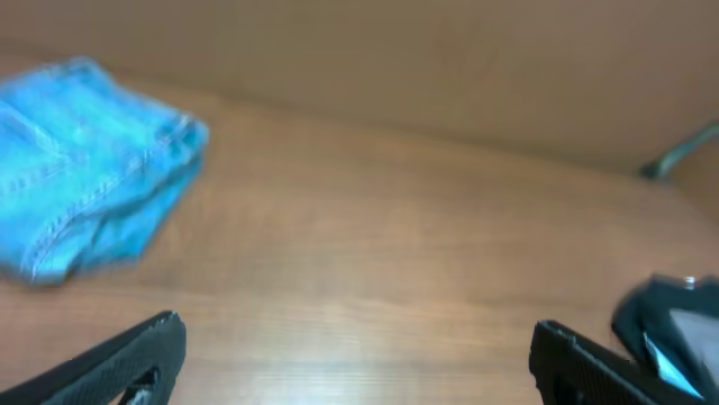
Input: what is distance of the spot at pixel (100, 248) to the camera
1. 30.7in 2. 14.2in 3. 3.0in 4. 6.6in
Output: 2
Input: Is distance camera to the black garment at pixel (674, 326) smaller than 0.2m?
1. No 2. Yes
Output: 1
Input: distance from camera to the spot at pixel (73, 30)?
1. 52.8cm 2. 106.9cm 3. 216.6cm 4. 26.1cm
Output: 1
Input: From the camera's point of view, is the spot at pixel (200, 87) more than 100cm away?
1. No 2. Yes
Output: 1
